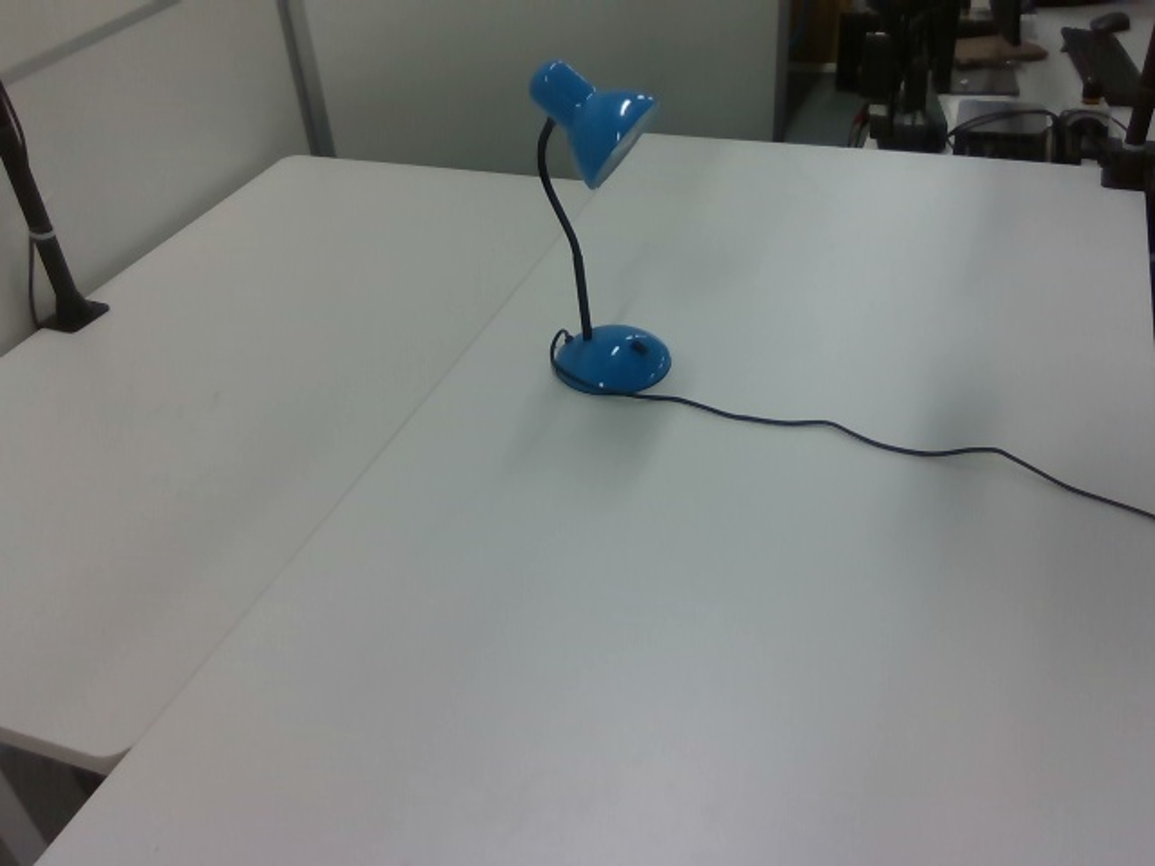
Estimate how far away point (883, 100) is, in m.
1.017
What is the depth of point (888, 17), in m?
1.011
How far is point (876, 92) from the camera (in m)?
1.018
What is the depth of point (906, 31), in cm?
102.2
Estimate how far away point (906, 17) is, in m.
1.012
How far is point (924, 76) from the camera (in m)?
1.101
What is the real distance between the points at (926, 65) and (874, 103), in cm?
10.0
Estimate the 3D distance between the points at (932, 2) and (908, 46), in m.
0.042
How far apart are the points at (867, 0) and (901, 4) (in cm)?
3.9
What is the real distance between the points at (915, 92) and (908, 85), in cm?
1.0
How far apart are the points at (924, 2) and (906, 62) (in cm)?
5.3
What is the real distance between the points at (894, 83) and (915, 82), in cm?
9.7
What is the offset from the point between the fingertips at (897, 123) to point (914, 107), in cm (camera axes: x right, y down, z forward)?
2.5, -2.4, 2.7
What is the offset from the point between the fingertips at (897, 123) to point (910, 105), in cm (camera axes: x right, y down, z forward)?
2.1, -2.6, 2.9
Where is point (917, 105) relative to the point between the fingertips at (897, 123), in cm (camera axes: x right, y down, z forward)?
2.7, -2.5, 2.4
